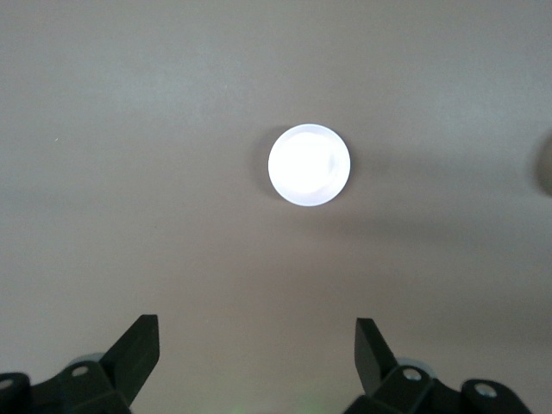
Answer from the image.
Is point (141, 197) more distant from the camera than 30 centimeters? Write 1 for yes and 0 for no.
=> 1
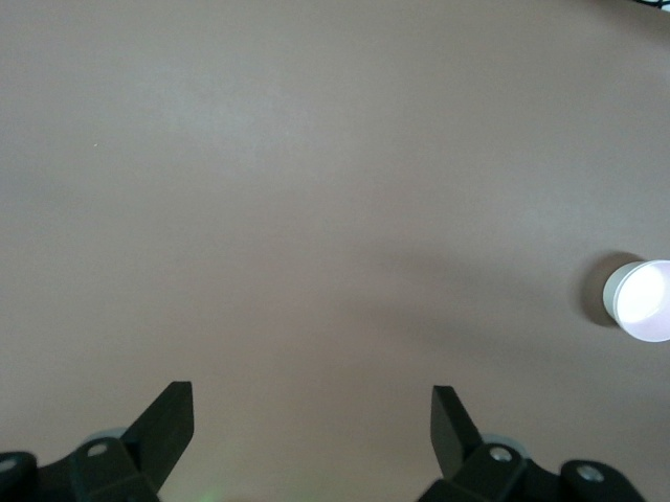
Is point (373, 149) more distant from the camera than 20 centimeters? Write 1 for yes and 0 for no.
=> 1
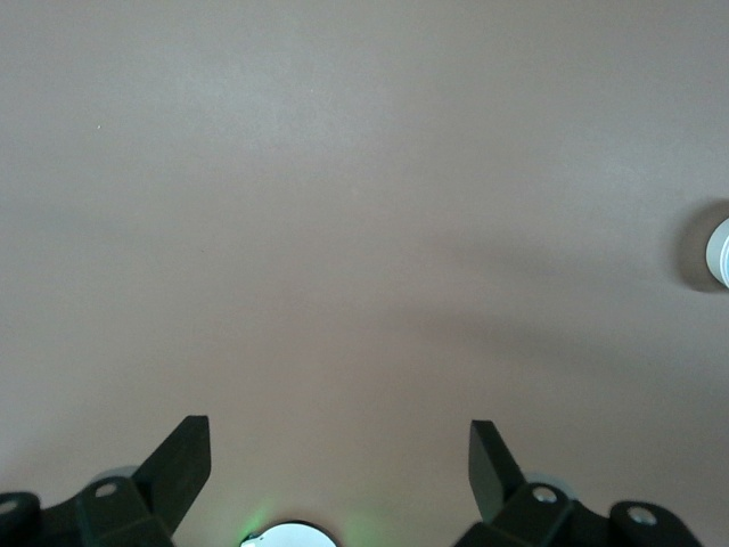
Is point (220, 23) more distant from the camera than 30 centimeters? Write 1 for yes and 0 for no.
=> 1
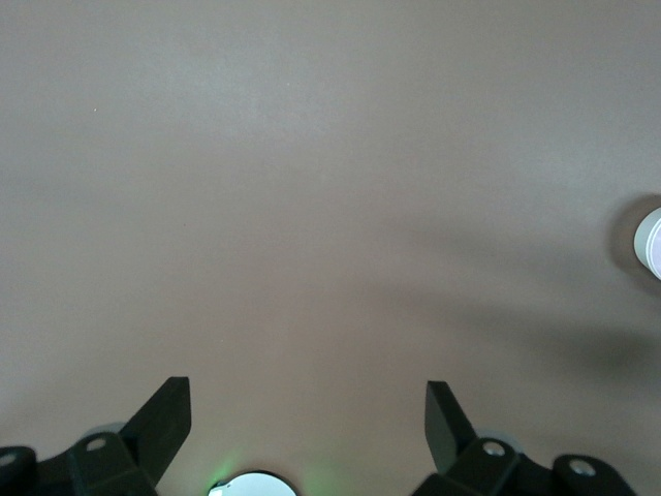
Is point (305, 44) more distant from the camera than 40 centimeters? Write 1 for yes and 0 for no.
=> 1
